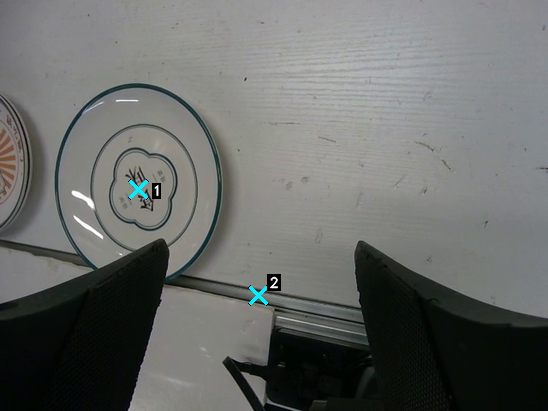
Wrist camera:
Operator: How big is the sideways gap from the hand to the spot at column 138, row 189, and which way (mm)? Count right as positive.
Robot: -136
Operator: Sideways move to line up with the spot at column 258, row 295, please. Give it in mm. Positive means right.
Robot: -9
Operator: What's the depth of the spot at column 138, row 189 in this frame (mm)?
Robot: 348
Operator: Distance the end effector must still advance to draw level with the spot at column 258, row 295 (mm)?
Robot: 56
